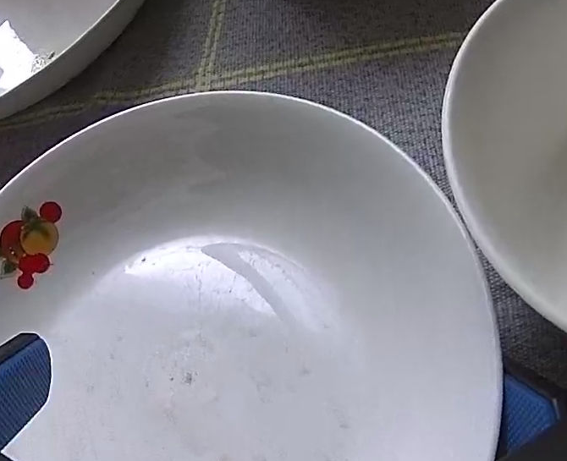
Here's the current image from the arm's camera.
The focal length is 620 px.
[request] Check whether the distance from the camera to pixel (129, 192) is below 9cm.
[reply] No
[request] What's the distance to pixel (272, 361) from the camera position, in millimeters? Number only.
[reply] 170
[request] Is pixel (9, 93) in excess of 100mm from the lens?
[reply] Yes
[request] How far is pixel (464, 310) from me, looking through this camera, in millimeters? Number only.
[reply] 127
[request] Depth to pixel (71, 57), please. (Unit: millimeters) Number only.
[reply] 233
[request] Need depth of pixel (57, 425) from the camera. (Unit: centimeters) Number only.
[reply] 18
